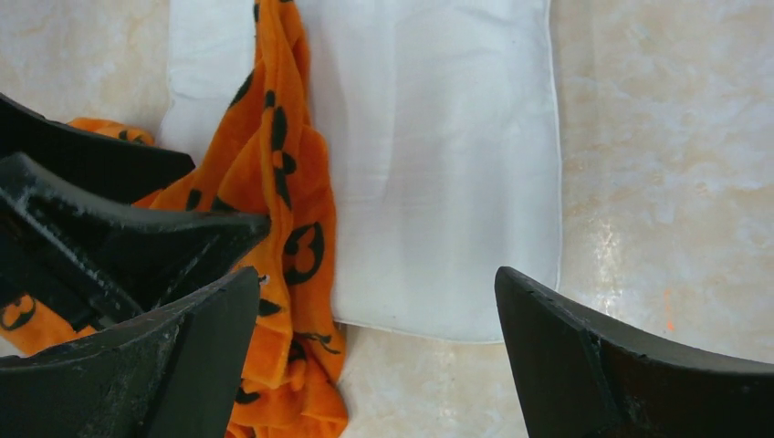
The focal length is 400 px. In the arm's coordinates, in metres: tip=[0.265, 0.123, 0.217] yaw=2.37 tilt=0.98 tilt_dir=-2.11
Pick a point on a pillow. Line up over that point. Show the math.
Pillow: at (434, 96)
Spot straight below the gripper: (438, 264)
Error right in the image ≈ -0.003 m
Error up in the image ≈ 0.116 m
Image right, in the arm's axes = (cos(yaw), sin(yaw)) = (cos(2.37), sin(2.37)) = (-0.717, 0.697)
Image up, in the arm's axes = (-sin(yaw), cos(yaw)) = (-0.697, -0.717)
Move = error right · image right + error up · image up = -0.003 · (-0.717, 0.697) + 0.116 · (-0.697, -0.717) = (-0.079, -0.085) m
Target = tip + move = (0.265, 0.123) + (-0.079, -0.085) = (0.186, 0.038) m
Length of the move = √((-0.079)² + (-0.085)²) = 0.116 m
Lined up before moving (within 0.02 m)? 0.116 ≥ 0.02, so no
